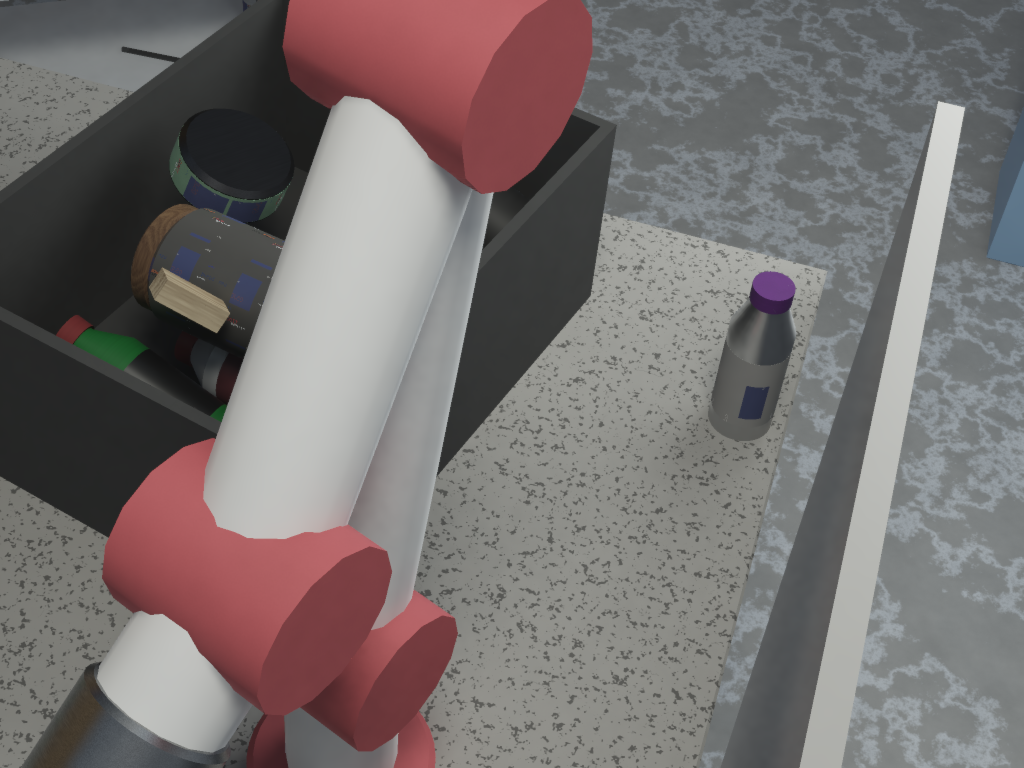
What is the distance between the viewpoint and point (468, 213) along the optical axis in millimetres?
671

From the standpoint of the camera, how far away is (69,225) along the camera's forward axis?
1.137 meters

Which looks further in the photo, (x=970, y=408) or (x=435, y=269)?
(x=970, y=408)

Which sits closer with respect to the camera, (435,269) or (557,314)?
(435,269)

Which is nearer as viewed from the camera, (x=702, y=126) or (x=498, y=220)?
(x=498, y=220)

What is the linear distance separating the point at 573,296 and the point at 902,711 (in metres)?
0.982

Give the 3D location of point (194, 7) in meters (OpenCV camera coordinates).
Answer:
(-0.500, -0.593, 2.543)

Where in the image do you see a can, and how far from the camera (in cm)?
(231, 164), 113.9 cm

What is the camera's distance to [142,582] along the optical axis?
2.228 feet

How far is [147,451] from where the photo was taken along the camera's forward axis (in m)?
0.991

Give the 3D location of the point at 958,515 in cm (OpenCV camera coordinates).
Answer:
(61.5, 18.1, 222.4)

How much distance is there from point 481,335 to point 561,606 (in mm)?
192

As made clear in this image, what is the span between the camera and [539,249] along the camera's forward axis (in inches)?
44.75

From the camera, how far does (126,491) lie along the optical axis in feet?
3.401

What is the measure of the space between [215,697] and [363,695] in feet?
0.467

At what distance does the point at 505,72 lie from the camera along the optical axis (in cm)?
60.7

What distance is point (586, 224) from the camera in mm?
1206

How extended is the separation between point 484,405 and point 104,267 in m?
0.301
